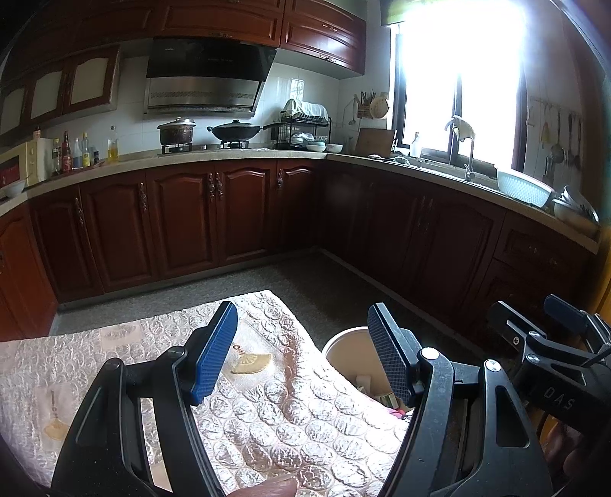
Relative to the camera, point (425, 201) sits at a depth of 1086 millimeters.
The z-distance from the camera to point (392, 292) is 1402 millimeters.
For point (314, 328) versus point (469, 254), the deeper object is point (314, 328).
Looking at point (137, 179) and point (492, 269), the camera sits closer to point (492, 269).
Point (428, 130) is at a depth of 1544 millimeters.
